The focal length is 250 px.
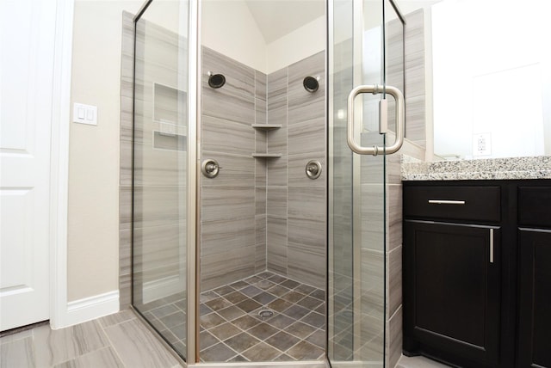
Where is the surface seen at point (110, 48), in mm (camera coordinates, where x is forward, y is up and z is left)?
(1544, 837, 1017)

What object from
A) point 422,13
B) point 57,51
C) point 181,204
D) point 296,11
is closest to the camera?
point 181,204

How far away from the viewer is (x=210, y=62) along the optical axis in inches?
79.6

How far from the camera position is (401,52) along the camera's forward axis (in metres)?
1.70

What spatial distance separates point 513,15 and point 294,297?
218 centimetres

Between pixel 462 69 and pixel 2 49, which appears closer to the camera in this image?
pixel 2 49

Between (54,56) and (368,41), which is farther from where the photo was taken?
(54,56)

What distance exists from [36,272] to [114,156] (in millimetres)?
749

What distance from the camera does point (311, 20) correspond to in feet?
7.06

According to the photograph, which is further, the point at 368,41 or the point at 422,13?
the point at 422,13

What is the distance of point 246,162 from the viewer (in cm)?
224

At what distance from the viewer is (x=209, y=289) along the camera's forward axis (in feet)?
6.41

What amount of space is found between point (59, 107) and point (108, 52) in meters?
0.45

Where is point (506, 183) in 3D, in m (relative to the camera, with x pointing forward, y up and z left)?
(1.01, 0.00, -0.93)

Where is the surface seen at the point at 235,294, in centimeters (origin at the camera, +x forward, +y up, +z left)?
(187, -83, 30)

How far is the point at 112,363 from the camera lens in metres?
1.09

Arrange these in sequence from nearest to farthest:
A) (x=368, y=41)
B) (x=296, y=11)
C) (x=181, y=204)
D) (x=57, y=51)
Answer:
(x=368, y=41)
(x=181, y=204)
(x=57, y=51)
(x=296, y=11)

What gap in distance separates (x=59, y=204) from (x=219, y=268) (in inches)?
44.8

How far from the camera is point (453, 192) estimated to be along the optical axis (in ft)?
3.67

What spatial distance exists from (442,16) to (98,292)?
2769mm

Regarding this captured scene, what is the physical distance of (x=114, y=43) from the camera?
156 centimetres

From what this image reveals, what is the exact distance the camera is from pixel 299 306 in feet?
5.50

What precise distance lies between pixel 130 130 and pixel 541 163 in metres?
2.26
